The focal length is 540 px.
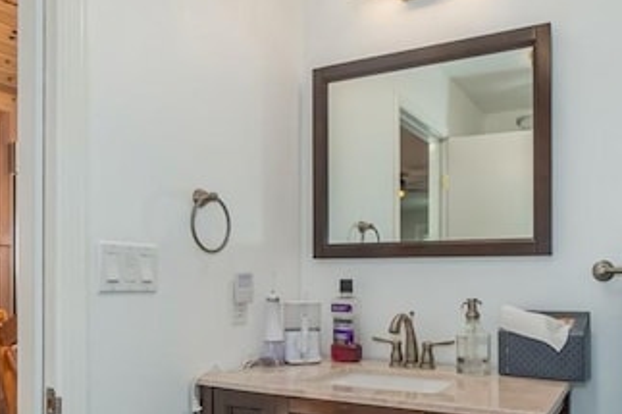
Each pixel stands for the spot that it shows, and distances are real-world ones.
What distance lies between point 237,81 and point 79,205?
2.25 feet

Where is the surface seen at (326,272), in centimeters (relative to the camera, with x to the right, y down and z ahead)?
(6, 24, 190)

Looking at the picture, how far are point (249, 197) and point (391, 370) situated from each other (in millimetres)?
698

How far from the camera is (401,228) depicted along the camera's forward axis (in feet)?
5.73

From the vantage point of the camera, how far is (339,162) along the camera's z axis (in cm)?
193

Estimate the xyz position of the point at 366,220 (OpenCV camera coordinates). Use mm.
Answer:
(199, 51, 1834)

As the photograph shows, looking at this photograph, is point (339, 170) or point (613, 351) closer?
point (613, 351)

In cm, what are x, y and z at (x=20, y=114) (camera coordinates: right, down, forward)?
(-62, -19, 132)

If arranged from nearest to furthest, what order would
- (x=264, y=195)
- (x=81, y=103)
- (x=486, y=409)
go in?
(x=486, y=409)
(x=81, y=103)
(x=264, y=195)

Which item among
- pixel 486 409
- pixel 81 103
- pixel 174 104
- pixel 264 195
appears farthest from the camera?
pixel 264 195

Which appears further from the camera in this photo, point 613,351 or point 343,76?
point 343,76

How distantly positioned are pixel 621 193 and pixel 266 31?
1227 millimetres

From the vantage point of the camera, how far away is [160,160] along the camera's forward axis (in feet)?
4.83

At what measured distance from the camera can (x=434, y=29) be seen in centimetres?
179

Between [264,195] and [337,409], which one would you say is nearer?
[337,409]

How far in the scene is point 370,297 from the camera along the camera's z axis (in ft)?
5.86

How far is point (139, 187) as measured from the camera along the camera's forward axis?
1.41m

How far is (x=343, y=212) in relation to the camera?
189 centimetres

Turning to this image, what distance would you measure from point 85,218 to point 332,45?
1.10 m

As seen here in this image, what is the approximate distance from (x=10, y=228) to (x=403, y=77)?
346 centimetres

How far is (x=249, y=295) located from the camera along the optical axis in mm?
1695

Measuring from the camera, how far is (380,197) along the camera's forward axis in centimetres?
183

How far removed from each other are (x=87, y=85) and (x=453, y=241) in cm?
104
